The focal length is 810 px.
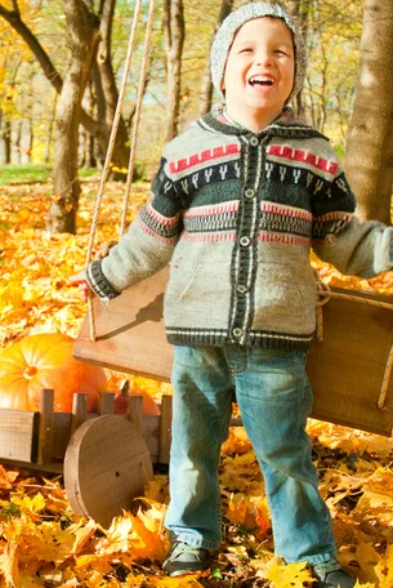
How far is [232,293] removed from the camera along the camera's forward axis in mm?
2270

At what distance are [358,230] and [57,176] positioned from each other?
21.5 feet

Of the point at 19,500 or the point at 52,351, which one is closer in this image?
the point at 19,500

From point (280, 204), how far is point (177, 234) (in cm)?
36

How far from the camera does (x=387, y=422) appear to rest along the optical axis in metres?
2.54

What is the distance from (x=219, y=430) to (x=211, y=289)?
51cm

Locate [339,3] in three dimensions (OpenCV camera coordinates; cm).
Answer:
(352, -714, 1993)

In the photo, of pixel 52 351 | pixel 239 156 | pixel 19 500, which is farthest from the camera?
pixel 52 351

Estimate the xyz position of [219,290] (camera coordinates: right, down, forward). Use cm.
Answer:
(7, -1, 228)

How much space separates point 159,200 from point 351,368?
2.63 feet

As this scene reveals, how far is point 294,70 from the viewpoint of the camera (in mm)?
2363

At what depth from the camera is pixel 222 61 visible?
7.85ft

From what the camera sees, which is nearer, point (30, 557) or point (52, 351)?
point (30, 557)

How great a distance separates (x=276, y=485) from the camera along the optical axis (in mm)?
2436

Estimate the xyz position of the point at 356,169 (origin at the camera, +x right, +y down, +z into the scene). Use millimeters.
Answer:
(1135, -883, 5753)

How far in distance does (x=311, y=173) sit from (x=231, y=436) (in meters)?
1.67

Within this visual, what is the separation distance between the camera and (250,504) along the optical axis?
117 inches

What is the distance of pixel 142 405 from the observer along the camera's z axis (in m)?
3.13

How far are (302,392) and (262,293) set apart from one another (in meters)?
0.34

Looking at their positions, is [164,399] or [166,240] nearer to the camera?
[166,240]

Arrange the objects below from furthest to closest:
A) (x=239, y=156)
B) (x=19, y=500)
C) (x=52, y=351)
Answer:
1. (x=52, y=351)
2. (x=19, y=500)
3. (x=239, y=156)

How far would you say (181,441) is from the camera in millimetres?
2533

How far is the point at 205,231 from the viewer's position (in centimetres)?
234
